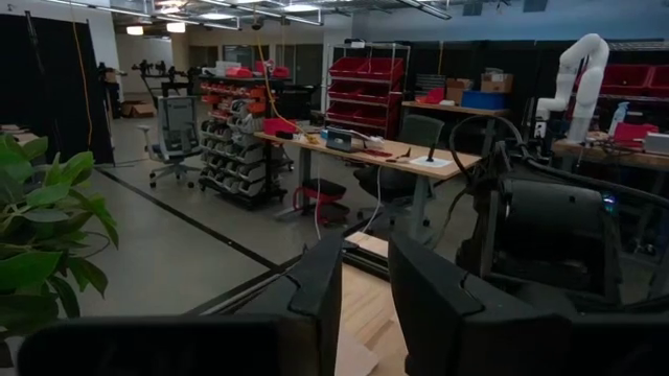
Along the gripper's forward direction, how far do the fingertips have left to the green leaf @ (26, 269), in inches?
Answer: Approximately 3.7 inches
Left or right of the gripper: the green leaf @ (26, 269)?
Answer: Left
